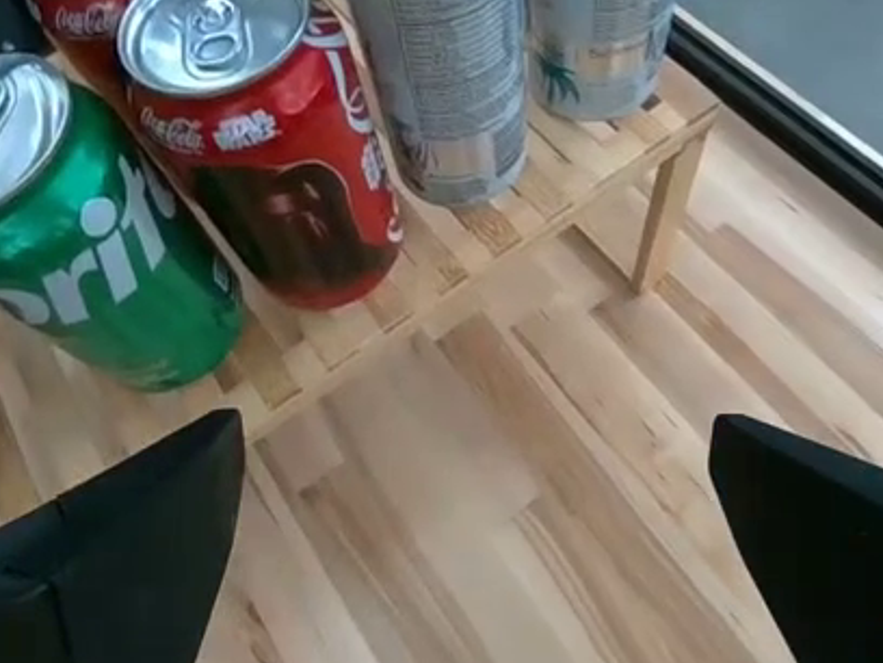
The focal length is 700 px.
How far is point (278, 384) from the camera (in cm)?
27.7
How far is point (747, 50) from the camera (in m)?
1.57
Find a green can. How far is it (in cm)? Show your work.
Location: (72, 235)
Endpoints: (0, 307), (135, 143)
Size in the image = √((135 - 0)² + (307 - 143)²) = 212 px
Real size ≈ 5.9 cm
Distance = focal length · real size / size in the image = 700 · 5.9 / 212 = 19.5 cm
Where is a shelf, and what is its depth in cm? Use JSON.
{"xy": [459, 287], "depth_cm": 28.6}
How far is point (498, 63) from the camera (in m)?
0.23
